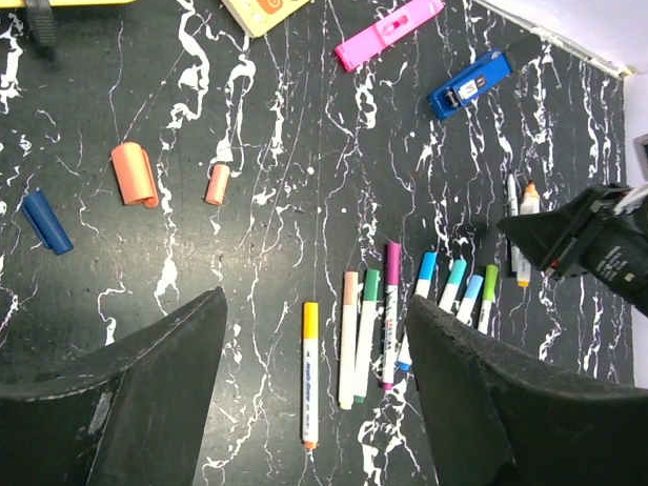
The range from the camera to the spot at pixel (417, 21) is 441 mm.
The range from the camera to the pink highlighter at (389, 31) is 416 mm.
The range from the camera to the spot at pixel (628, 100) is 713 mm.
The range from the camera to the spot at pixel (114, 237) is 286 mm.
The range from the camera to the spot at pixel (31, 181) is 264 mm.
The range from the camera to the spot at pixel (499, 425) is 71 mm.
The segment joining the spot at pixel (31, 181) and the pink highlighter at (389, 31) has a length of 345 mm.
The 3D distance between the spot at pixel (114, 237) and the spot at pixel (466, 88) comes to 369 mm.
